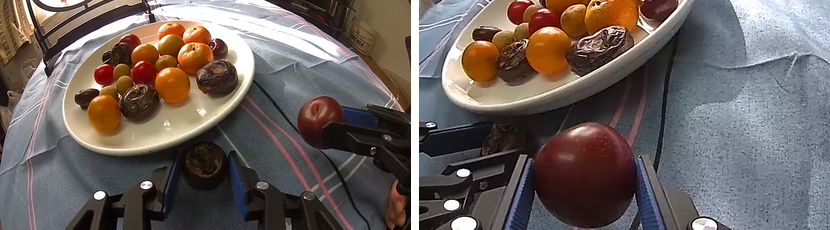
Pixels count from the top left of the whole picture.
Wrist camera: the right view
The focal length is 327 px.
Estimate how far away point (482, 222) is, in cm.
8.3
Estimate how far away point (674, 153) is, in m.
0.163
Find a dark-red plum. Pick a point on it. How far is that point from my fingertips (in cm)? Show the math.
Where the fingertips would meet: pixel (588, 171), depth ~ 12.9 cm
Dark-red plum: pixel (584, 181), depth ~ 10.8 cm
Ahead = object depth - fingertip depth = 10.8 - 12.9 = -2.1 cm
Right of the fingertips ~ -0.2 cm
Down from the fingertips ~ -0.2 cm
Distance = sqrt(ahead**2 + right**2 + down**2) = sqrt((-2.1)**2 + (-0.2)**2 + (-0.2)**2) = 2.1 cm
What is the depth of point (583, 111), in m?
0.220
